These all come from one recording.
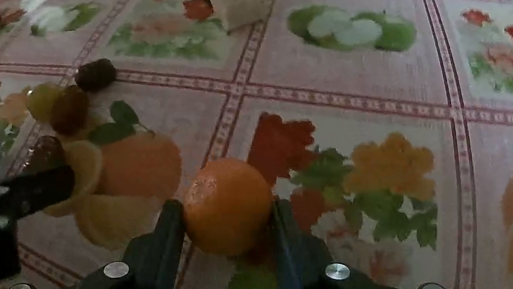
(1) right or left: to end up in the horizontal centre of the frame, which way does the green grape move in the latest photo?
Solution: right
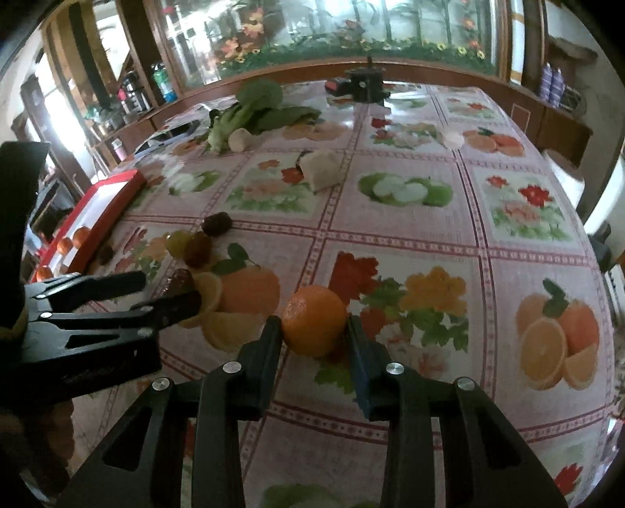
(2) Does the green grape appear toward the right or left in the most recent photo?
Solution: left
